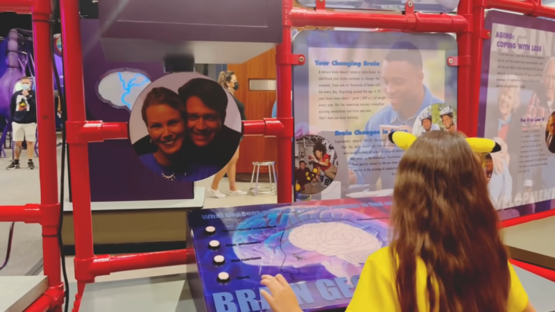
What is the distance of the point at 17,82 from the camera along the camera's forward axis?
5.36m

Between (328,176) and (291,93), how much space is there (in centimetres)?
33

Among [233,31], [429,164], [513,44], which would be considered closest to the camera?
[429,164]

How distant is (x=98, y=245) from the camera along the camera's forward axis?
2.81 meters

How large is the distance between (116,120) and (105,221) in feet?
2.17

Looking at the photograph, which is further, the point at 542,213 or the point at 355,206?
the point at 542,213

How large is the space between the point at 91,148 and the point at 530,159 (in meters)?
2.53

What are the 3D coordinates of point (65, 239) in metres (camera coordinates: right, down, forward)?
(-1.37, 0.54, 2.76)

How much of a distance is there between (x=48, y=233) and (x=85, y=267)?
0.44 ft

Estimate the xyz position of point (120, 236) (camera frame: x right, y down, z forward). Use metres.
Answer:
(-1.03, 0.53, 2.79)

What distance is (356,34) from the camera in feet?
5.01

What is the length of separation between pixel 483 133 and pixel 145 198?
2165 mm

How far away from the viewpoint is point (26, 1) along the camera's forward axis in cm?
105

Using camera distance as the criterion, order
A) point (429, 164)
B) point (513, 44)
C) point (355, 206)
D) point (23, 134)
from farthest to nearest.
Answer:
point (23, 134) → point (513, 44) → point (355, 206) → point (429, 164)

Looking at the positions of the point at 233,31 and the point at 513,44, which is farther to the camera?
the point at 513,44

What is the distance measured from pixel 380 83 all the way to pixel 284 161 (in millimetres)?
498

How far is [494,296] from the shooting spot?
2.46 ft

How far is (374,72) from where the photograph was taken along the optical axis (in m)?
1.56

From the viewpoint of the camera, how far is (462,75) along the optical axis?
164cm

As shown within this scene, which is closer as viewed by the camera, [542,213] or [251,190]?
[542,213]

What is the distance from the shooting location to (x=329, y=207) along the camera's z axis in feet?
3.80

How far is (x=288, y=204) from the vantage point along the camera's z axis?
117 centimetres

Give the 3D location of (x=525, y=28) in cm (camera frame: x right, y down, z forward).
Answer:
(106, -55, 183)
